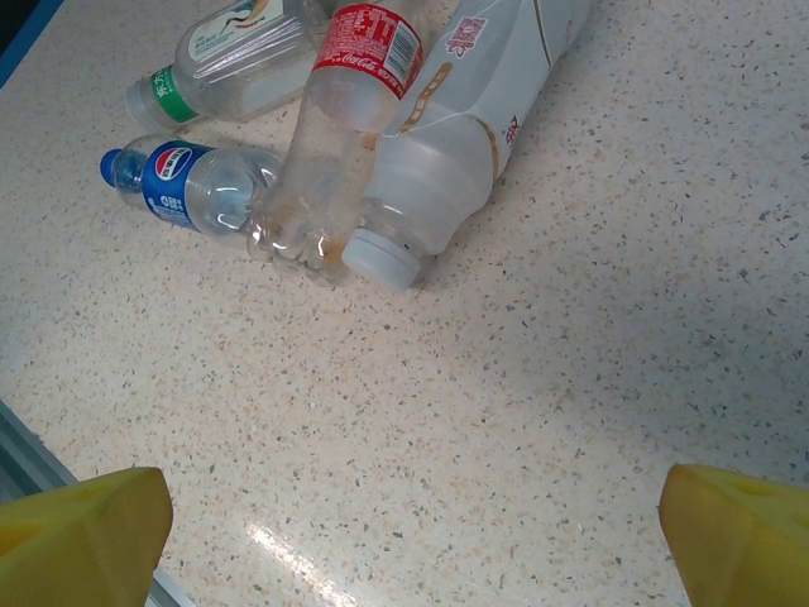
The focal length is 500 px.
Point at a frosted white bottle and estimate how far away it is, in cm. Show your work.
Location: (445, 146)
Endpoints: (404, 99), (508, 156)
Apparent size = sqrt((508 - 404)^2 + (156 - 99)^2) = 119 px
Physical size: about 6.1 cm
Depth = focal length * physical size / apparent size = 500 * 6.1 / 119 = 25.6 cm
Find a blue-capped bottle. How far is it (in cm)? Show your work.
Location: (200, 189)
Endpoints: (169, 221), (198, 144)
Apparent size = sqrt((198 - 169)^2 + (221 - 144)^2) = 82 px
Physical size: about 5.2 cm
Depth = focal length * physical size / apparent size = 500 * 5.2 / 82 = 31.7 cm
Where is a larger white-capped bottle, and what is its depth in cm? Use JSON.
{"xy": [243, 62], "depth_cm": 33.2}
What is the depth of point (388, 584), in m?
0.242
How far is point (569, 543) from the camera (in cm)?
22.2
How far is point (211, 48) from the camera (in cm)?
33.2
